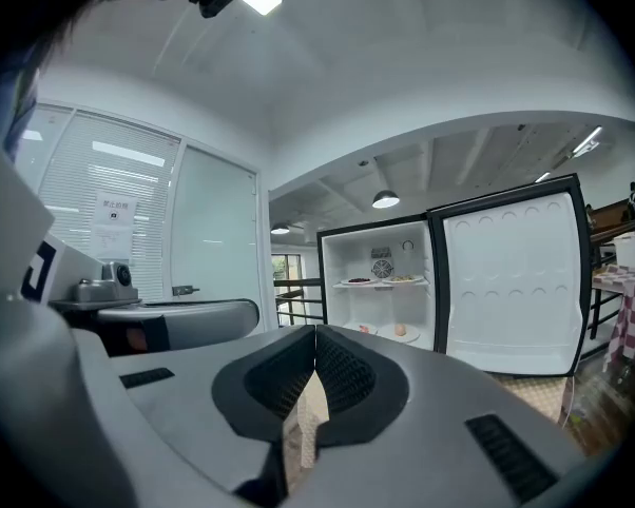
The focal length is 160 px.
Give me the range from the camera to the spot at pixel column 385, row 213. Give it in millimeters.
About 4672 millimeters
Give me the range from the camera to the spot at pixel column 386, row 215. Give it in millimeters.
About 4656 millimeters
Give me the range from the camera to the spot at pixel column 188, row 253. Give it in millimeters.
About 1116 millimeters
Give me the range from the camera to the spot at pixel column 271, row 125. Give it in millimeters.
About 2085 millimeters
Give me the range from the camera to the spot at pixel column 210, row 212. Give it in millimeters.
About 1310 millimeters
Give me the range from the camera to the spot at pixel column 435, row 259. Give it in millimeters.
About 392 millimeters
